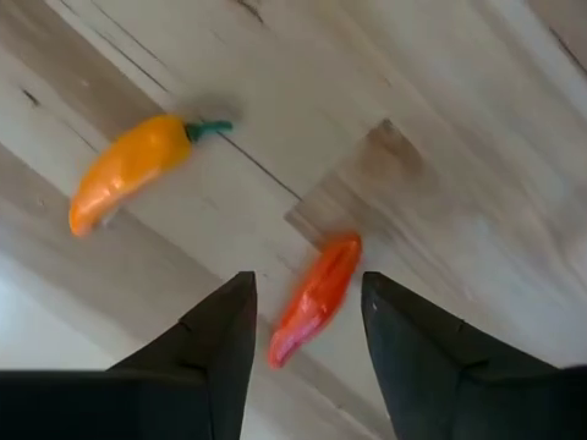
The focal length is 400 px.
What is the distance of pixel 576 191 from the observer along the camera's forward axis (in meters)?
0.12

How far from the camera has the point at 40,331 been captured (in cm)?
14.5

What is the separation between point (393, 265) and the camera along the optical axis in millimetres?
131

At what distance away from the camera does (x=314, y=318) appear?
12.8 cm

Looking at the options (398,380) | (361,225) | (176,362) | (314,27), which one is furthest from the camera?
(361,225)

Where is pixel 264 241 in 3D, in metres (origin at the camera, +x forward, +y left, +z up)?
(0.129, 0.009, -0.007)

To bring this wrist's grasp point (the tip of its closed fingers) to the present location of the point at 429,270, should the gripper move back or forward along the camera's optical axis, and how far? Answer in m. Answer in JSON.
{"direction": "forward", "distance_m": 0.022}

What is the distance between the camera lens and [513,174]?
12.0 cm

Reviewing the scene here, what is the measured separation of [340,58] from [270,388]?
0.12 meters

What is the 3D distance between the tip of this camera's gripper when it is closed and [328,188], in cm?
3.2

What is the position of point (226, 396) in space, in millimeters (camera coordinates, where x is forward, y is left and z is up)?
(67, 11, -30)

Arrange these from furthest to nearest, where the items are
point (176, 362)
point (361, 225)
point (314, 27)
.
point (361, 225) > point (314, 27) > point (176, 362)

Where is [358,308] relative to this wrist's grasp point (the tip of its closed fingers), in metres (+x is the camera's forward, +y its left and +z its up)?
(0.028, -0.017, -0.011)

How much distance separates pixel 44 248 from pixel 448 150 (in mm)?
135

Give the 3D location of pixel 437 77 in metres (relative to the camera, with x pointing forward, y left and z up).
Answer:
(0.110, -0.039, 0.039)

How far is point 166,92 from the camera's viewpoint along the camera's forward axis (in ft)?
0.37

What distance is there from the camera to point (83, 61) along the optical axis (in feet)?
0.36

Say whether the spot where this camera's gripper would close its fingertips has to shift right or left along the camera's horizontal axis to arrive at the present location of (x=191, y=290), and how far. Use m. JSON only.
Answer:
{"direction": "left", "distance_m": 0.041}

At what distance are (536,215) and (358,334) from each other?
6.9cm

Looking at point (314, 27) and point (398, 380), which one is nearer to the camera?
point (398, 380)

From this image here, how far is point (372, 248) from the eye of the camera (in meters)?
0.13

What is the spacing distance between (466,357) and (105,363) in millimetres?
137

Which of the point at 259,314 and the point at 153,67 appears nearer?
the point at 153,67

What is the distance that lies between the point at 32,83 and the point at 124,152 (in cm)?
3.6

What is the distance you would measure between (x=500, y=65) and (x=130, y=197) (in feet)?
0.38

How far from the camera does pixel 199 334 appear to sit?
2.62 inches

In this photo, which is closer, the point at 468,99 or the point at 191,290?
the point at 468,99
